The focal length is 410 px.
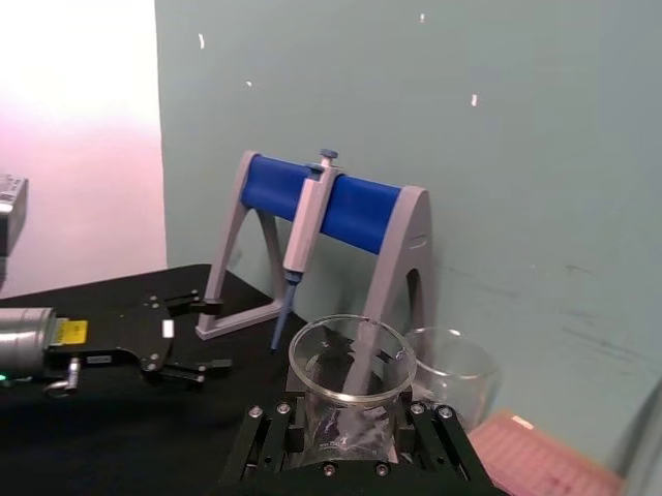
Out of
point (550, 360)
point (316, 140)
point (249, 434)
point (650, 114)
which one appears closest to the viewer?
point (249, 434)

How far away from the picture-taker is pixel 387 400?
0.455 feet

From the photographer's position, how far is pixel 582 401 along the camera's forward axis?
38.4cm

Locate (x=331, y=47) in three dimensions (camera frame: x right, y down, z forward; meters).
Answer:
(0.004, -0.276, 0.555)

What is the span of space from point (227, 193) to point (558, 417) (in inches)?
26.41

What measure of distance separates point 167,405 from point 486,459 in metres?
0.342

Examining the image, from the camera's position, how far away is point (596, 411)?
37.7 centimetres

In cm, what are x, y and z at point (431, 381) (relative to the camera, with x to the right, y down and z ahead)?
(9.7, 12.6, 38.1)

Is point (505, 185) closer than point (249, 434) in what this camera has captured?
No

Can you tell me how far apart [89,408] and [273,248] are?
0.321 m

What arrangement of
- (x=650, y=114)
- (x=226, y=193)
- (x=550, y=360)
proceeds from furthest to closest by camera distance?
(x=226, y=193), (x=550, y=360), (x=650, y=114)

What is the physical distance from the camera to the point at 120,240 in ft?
3.419

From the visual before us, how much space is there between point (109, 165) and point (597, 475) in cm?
106.0

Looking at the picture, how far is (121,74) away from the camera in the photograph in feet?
3.065

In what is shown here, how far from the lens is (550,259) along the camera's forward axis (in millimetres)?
387

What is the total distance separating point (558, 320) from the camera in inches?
15.39

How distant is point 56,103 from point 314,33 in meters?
0.641

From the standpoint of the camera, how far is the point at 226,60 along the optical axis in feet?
2.479

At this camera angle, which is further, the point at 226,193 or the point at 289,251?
the point at 226,193

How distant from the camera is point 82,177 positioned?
94.5 centimetres

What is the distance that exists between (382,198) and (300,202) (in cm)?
9.2

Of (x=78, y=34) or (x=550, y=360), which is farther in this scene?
(x=78, y=34)

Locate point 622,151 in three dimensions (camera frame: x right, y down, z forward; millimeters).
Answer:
(242, -80, 332)
